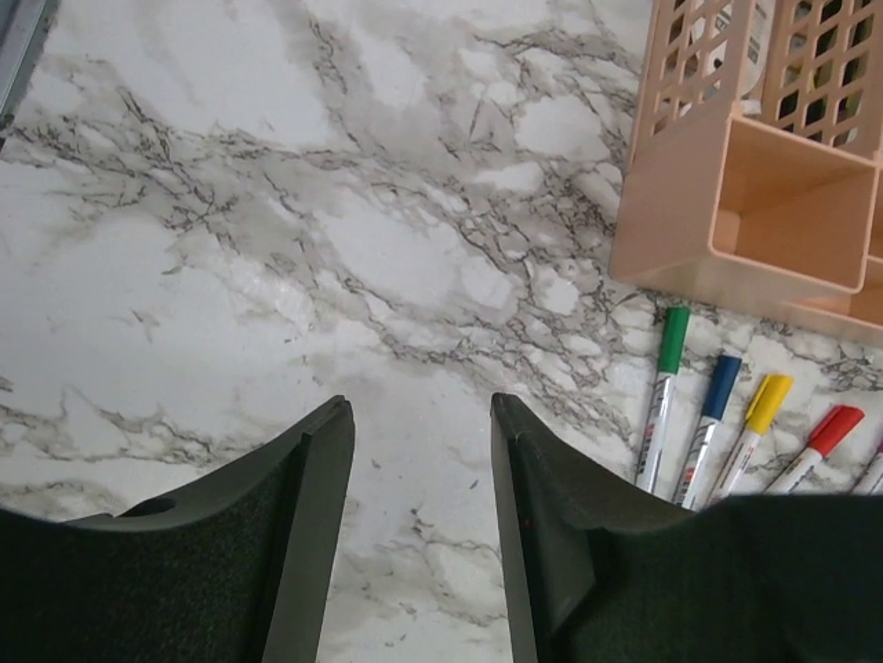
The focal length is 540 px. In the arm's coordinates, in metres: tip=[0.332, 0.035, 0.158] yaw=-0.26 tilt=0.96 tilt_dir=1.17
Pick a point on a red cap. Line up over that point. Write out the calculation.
Red cap: at (845, 417)
Spot straight below the gripper: (378, 392)
Offset right in the image: about 0.294 m
Offset up in the image: about -0.019 m
Image right, in the arm's axes = (cos(yaw), sin(yaw)) = (cos(-0.26), sin(-0.26)) = (0.966, -0.257)
Image up, in the arm's axes = (-sin(yaw), cos(yaw)) = (0.257, 0.966)
Move = offset right * image right + offset up * image up = 0.294 * (0.966, -0.257) + (-0.019) * (0.257, 0.966) = (0.279, -0.094) m
Goal = tip + move = (0.332, 0.035) + (0.279, -0.094) = (0.611, -0.059) m
Length of the move = sqrt(0.279^2 + (-0.094)^2) = 0.294 m
Lined up before moving (within 0.02 m)? 0.294 >= 0.02, so no
